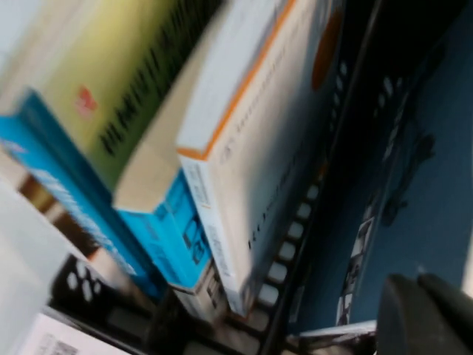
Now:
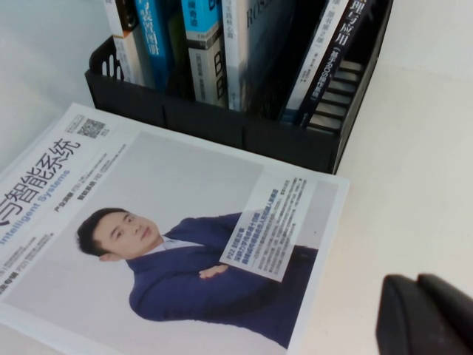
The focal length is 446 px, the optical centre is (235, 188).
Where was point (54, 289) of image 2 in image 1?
out of view
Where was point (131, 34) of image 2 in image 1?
[100, 253]
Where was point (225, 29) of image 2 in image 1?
[220, 271]
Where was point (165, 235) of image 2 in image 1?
out of view
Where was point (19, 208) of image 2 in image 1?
out of view
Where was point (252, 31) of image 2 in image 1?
[256, 242]
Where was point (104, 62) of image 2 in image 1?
[71, 273]
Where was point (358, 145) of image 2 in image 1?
hidden
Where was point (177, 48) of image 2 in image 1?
hidden
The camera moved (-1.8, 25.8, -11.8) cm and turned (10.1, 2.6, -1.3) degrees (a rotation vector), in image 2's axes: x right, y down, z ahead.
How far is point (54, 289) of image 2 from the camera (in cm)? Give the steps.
Same point in image 1: out of view, so can't triangulate
Depth ≈ 33.8 cm
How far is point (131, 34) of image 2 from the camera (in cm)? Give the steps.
Same point in image 1: (100, 253)
Lens distortion: small
Corrected for the turn = (100, 253) rotated by (-10.1, -2.6, 1.3) degrees = (69, 334)
Disparity in y = 334 - 34 = 300 px
Pixels from centre = 334 - 188 = 146 px
Depth = (focal length * move down - pixels from centre * move ahead) / disparity = (446 * 25.8 - 146 * (-11.8)) / 300 = (11506.8 - (-1722.8)) / 300 = 13229.6 / 300 = 44.1 cm
